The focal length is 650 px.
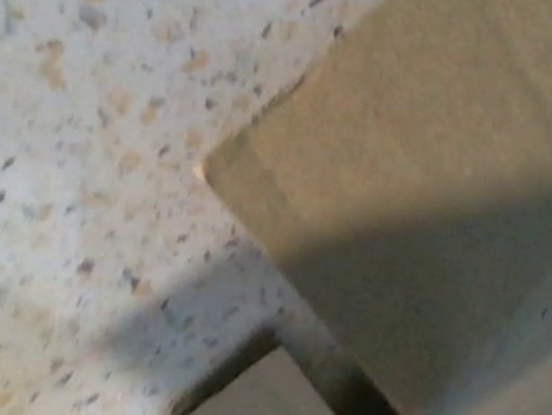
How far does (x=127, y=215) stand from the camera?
0.282ft

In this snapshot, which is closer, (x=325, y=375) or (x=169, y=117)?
(x=169, y=117)

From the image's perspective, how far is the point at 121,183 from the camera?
8.3 cm

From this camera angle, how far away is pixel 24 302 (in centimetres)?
8.4

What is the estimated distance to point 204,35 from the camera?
0.079 meters

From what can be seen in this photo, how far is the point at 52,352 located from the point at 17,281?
0.047 feet

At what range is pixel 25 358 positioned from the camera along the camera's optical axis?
0.089 metres

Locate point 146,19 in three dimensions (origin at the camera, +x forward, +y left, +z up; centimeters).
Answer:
(7.3, 1.4, 2.1)

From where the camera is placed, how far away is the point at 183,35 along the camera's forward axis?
0.077 meters

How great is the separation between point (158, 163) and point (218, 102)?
1.1cm

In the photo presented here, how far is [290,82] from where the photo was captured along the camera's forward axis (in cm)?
9.0

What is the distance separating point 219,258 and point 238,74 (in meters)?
0.030

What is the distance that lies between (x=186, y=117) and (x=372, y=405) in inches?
4.22

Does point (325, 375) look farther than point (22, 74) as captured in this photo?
Yes

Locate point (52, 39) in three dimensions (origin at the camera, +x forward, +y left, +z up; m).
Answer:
(0.068, 0.023, 0.017)

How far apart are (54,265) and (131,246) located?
10mm

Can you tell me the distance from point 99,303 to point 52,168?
0.077 ft

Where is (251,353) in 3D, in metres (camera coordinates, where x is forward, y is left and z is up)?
(0.120, 0.004, -0.027)

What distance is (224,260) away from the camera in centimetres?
10.2

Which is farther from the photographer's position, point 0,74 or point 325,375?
point 325,375

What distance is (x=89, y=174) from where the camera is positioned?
7.9 centimetres
